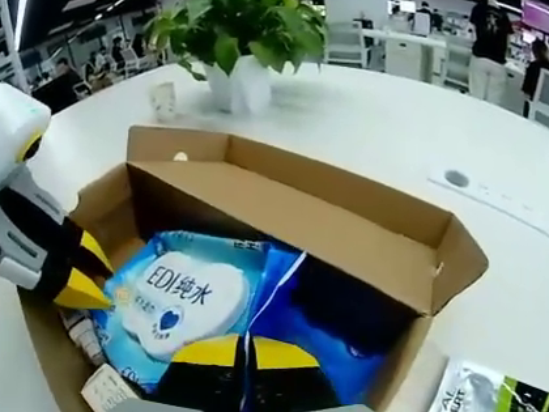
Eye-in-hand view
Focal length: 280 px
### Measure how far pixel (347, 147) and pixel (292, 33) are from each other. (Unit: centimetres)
24.9 centimetres.

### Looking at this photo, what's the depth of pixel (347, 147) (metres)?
0.428 metres.

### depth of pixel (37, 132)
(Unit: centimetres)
12.0 centimetres.

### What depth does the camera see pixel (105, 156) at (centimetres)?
49.3 centimetres.

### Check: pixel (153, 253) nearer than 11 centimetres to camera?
No.

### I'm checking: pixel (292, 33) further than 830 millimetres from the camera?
No.

